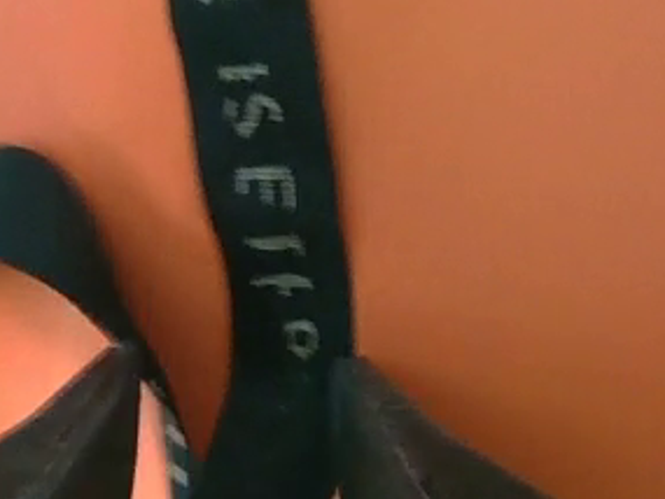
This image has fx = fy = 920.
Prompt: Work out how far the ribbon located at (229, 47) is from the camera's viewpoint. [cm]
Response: 13.1 centimetres

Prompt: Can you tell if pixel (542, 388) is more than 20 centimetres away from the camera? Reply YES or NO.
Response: NO

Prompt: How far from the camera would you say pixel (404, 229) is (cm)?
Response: 12.5 centimetres

